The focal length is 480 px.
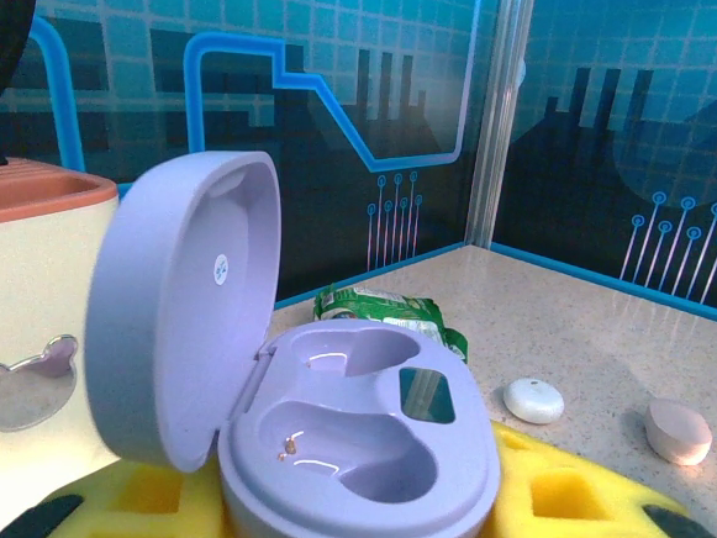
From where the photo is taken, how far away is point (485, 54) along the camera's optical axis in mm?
783

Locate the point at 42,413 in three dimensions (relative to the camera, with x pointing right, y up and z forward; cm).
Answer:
(-15.2, -7.0, 22.7)

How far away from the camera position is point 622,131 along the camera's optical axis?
0.715 m

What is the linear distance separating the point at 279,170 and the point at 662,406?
1.465 ft

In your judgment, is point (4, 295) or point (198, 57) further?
point (198, 57)

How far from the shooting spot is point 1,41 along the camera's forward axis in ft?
0.772

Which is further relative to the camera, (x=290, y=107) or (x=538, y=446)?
(x=290, y=107)

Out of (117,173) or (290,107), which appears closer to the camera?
(117,173)

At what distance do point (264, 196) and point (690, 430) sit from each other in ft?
1.360

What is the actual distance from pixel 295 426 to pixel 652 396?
486 millimetres

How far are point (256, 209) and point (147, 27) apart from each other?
0.416 metres

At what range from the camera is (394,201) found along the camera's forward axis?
2.408ft

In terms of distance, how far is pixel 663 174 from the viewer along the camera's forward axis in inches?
27.22

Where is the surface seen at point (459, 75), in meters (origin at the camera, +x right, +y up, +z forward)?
(0.158, 0.302, 0.755)

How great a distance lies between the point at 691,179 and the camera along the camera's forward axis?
66.9 centimetres

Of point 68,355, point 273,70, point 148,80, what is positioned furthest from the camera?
point 273,70

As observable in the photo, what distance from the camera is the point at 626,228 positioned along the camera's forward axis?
29.19 inches

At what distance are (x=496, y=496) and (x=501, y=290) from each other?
0.634m

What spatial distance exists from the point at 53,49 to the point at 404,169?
1.538 feet

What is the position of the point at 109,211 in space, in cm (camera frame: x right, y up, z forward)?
(-12.1, 2.8, 23.2)

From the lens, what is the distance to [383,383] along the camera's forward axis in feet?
0.259

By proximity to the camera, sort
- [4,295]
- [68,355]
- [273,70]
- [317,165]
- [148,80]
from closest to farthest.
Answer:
[4,295], [68,355], [148,80], [273,70], [317,165]

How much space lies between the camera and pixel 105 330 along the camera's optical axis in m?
0.047
